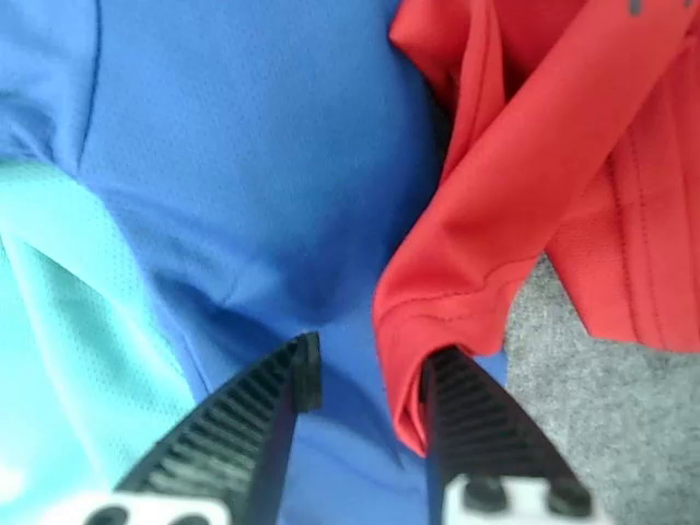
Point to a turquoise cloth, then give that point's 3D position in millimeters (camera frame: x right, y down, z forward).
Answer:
(67, 329), at (-67, 16, 118)

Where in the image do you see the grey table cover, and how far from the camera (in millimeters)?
(596,438), 201 millimeters

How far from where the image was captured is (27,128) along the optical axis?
104 mm

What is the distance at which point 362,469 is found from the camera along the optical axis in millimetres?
164

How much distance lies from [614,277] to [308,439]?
113 millimetres

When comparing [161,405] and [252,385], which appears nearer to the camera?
[252,385]

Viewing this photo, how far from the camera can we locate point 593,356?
19.1cm

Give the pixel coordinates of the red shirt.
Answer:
[548, 165]

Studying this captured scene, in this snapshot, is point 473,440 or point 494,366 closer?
point 473,440

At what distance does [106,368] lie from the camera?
0.399 ft

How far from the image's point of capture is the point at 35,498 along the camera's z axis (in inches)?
5.80

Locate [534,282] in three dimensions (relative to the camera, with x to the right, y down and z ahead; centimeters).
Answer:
(6.9, 0.7, 18.3)

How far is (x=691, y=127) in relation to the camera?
14.2 cm

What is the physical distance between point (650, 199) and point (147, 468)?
152 mm

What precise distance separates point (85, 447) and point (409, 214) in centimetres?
10.2

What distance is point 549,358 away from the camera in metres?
0.19

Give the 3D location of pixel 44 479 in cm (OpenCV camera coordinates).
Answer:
(-8.9, 6.3, 14.4)

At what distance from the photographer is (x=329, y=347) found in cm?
14.2

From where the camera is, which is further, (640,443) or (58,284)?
(640,443)

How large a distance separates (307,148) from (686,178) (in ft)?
0.38

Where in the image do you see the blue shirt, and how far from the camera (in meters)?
[252, 165], 0.112 meters
